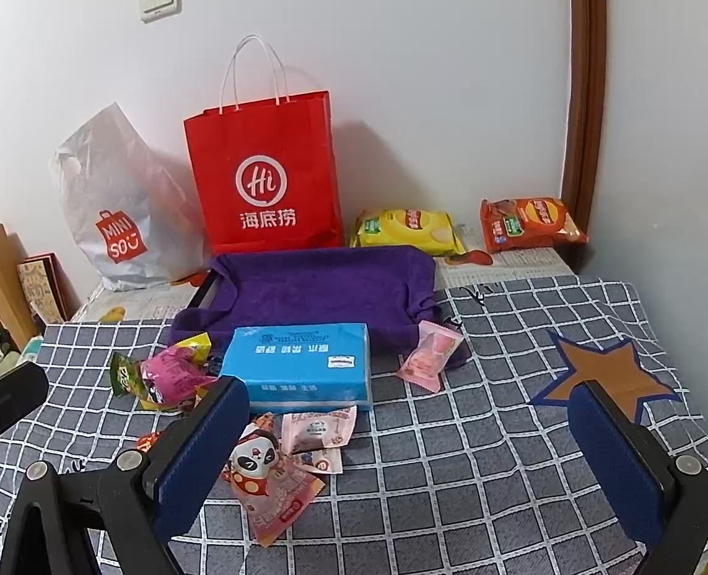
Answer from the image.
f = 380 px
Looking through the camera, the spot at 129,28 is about 20.6 in away.
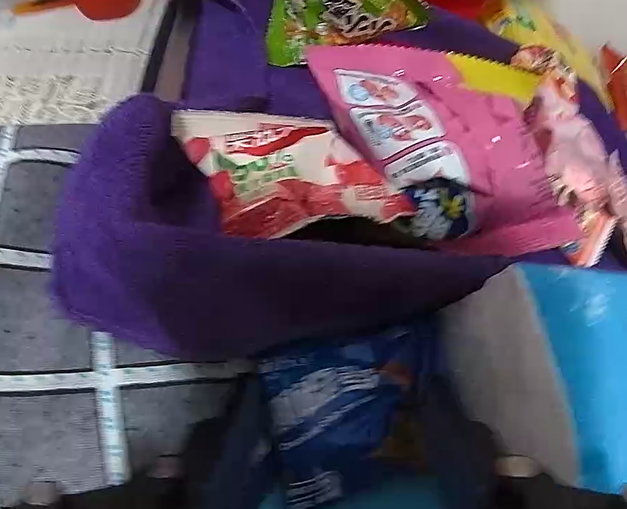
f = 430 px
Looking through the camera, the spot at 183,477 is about 3.0 in away.
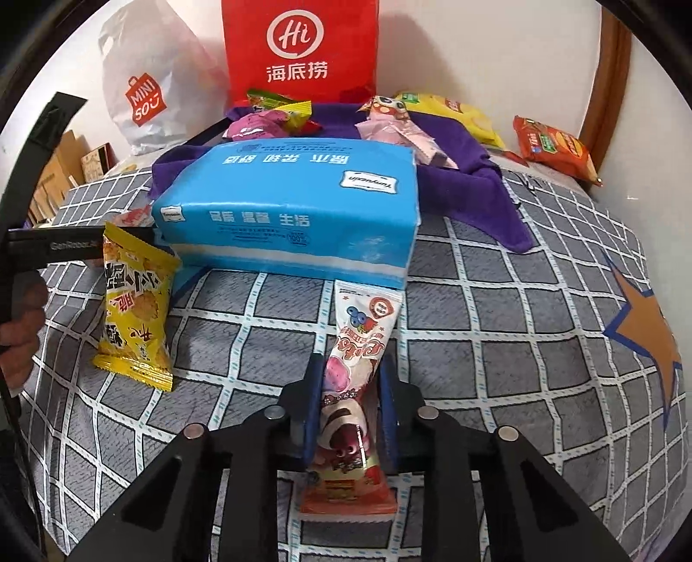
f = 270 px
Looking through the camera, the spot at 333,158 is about 5.3 in away.
